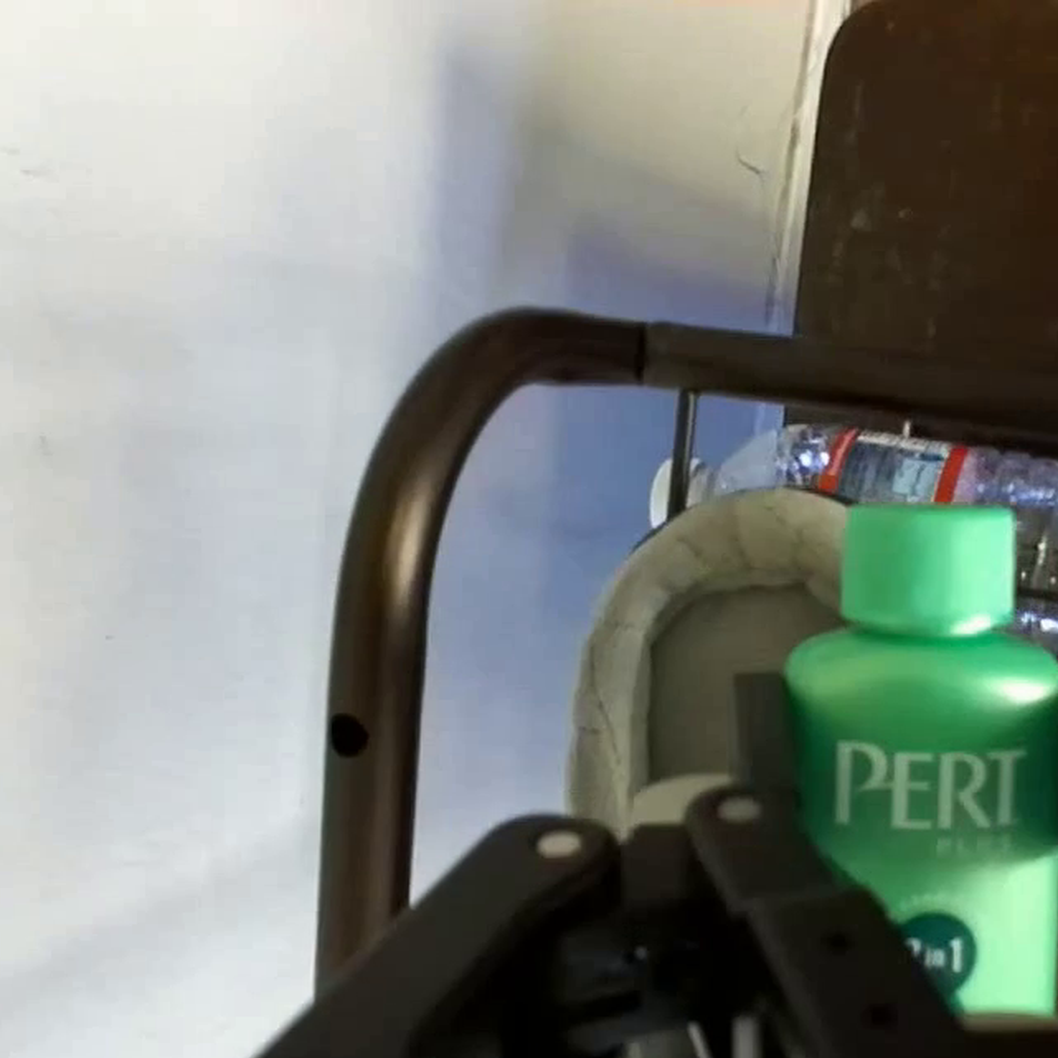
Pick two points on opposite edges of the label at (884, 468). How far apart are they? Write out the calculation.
True size ≈ 3.8 cm
Edge pixels: (830, 462), (957, 478)
Apparent size = √((957 − 830)² + (478 − 462)²) = 128 px
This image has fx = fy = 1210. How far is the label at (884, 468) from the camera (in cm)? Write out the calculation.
Distance = focal length × true size ÷ apparent size = 1210 × 3.8 ÷ 128 = 35.9 cm
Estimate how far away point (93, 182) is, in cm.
47.8
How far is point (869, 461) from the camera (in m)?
0.365
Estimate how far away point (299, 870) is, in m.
0.698
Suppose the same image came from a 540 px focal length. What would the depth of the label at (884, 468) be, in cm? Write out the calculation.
Distance = focal length × true size ÷ apparent size = 540 × 3.8 ÷ 128 = 16.0 cm
